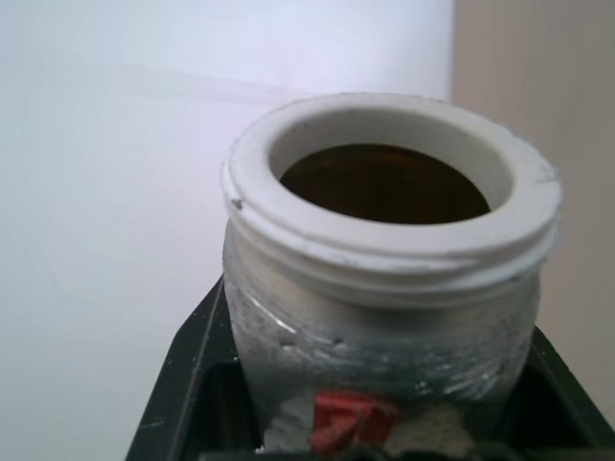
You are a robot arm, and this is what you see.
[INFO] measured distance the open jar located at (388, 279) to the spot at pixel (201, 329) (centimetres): 3.5
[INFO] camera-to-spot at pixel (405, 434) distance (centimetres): 6.1
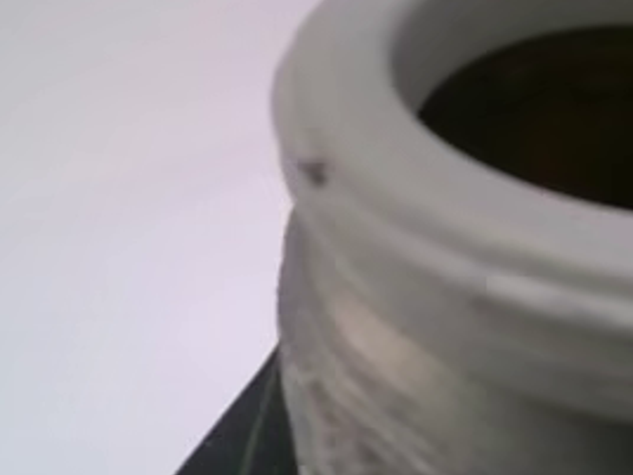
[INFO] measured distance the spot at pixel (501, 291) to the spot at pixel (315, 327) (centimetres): 1.3
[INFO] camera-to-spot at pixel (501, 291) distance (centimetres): 5.0
